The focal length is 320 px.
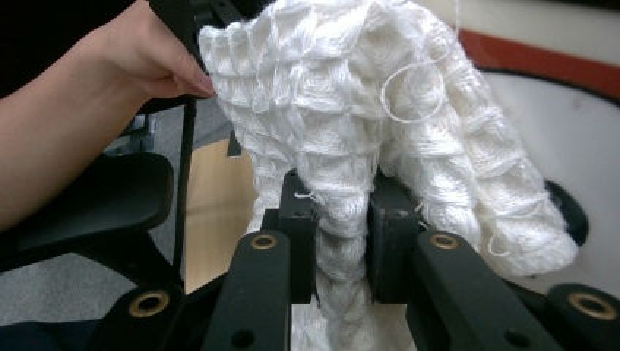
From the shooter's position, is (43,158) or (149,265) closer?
(43,158)

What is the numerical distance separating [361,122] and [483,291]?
46 millimetres

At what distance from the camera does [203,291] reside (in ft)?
0.223

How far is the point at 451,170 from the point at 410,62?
3.0 cm

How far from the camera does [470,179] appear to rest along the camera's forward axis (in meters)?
0.084

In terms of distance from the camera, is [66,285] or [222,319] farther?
[66,285]

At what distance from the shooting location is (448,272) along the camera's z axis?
0.203 feet

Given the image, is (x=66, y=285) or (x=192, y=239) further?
(x=66, y=285)

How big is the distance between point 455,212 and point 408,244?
1.6cm

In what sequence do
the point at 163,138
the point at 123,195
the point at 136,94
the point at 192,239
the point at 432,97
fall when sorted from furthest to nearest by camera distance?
1. the point at 163,138
2. the point at 192,239
3. the point at 123,195
4. the point at 136,94
5. the point at 432,97

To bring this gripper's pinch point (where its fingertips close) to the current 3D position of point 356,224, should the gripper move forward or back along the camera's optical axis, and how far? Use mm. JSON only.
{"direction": "back", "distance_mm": 27}

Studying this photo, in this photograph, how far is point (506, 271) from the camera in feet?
0.287

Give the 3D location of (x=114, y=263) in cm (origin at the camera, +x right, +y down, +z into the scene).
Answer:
(-24.4, 11.1, 39.8)

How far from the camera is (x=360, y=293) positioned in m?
0.090

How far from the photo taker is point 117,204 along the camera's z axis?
0.300 meters

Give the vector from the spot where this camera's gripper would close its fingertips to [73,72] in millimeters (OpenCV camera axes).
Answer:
(-192, -89, 133)

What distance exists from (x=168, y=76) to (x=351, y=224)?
20.7 cm

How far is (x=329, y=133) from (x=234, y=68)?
0.117 feet

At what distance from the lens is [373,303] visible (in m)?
0.092

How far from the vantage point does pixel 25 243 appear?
0.957 feet

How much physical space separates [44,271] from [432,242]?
1580mm

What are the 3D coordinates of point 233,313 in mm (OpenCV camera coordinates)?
(-12, 23, 52)

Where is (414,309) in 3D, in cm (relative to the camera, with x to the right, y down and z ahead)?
(2.5, 3.2, 7.5)

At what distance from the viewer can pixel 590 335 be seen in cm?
5.0

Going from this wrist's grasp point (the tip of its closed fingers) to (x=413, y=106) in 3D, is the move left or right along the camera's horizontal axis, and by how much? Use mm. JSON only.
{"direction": "right", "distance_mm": 18}

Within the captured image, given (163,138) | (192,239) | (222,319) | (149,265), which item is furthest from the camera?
(163,138)

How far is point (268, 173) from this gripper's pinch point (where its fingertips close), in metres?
0.029
